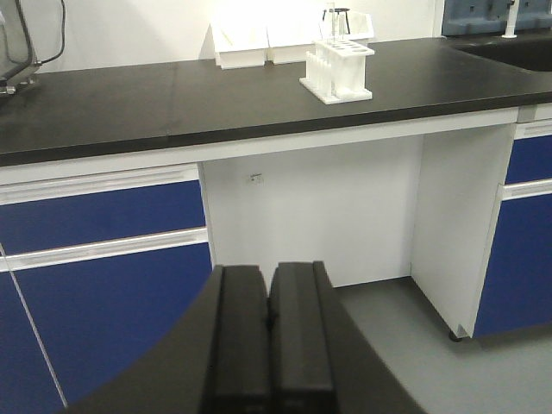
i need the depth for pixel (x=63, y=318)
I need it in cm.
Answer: Approximately 91.7 centimetres.
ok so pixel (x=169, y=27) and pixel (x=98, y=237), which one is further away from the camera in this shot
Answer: Pixel (x=169, y=27).
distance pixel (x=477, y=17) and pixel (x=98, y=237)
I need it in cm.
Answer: Approximately 141.8 centimetres.
